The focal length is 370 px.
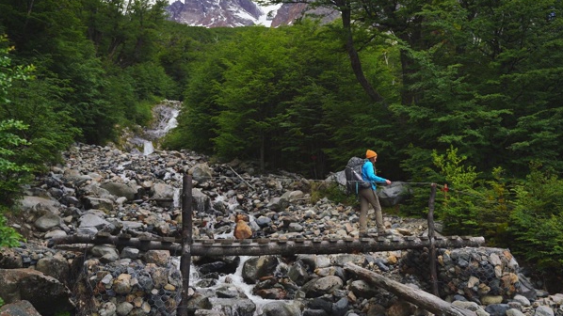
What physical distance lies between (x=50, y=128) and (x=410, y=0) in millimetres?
12509

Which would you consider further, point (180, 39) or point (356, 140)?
point (180, 39)

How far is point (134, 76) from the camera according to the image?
3663 centimetres

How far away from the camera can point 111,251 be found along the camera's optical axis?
280 inches

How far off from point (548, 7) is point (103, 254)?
1396 centimetres

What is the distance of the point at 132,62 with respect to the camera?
39.4 m

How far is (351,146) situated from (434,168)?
418 cm

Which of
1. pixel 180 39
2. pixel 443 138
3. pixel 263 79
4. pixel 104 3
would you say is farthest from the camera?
pixel 180 39

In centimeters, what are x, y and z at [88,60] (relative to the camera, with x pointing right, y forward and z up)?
(-1047, 2015, 530)

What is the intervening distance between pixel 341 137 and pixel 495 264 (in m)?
8.35

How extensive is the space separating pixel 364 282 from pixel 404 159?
6297 millimetres

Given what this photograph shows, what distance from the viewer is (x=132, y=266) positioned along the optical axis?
20.7ft

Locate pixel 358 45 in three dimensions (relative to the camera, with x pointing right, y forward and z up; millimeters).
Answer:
(3305, 15794, 4842)

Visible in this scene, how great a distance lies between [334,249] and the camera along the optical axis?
7799 mm

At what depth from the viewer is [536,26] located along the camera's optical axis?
36.2ft

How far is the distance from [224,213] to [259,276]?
16.0 ft

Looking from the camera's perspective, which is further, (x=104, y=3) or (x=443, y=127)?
(x=104, y=3)

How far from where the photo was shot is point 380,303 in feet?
25.4

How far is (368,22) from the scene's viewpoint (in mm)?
14176

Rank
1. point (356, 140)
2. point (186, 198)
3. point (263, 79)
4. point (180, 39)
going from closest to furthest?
point (186, 198)
point (356, 140)
point (263, 79)
point (180, 39)

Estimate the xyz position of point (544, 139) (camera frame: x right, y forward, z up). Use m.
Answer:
(7.00, 9.69, 0.49)

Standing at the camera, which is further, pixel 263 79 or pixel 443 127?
pixel 263 79

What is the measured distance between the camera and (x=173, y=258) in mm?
9035
